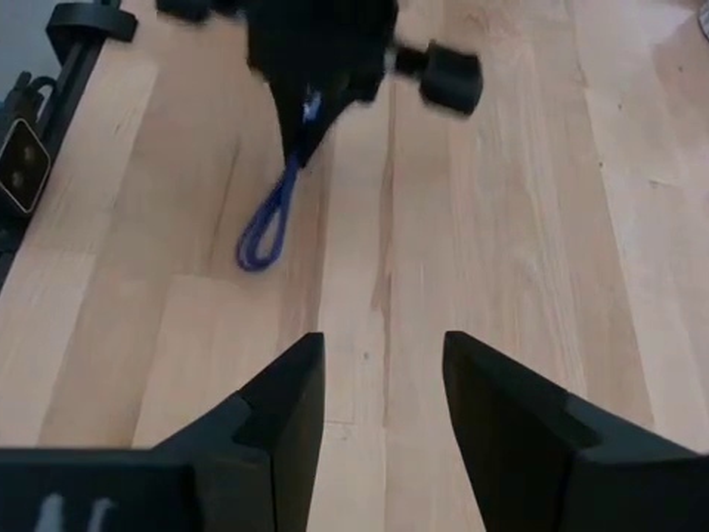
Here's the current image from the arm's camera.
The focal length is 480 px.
Q: Check whether the distance from the camera to the point at (566, 28) is below 100 cm.
A: Yes
Q: How far does the camera sit from the point at (610, 370)? (in cm) A rough figure will do. Reply in plain English.
A: 33 cm from the camera.
Q: In this photo, does the point at (8, 56) lie less than 300 cm from the point the shot was taken from?
A: Yes
Q: How far does the point at (152, 198) lie from the point of view of this shot? (in cm) A rough figure will do. Reply in plain English.
A: The depth is 31 cm.
Q: Depth reading at the point at (445, 204)? (in cm) A rough figure will do. Reply in plain English.
A: 36 cm or so.
Q: Where along the depth axis is the point at (708, 152), counting from the camera? (in cm) A rough figure will do. Reply in plain English.
A: It's roughly 45 cm from the lens.
Q: Give me the depth of the point at (5, 53). (in cm) A rough figure will do. Reply in plain English.
A: Its depth is about 126 cm.
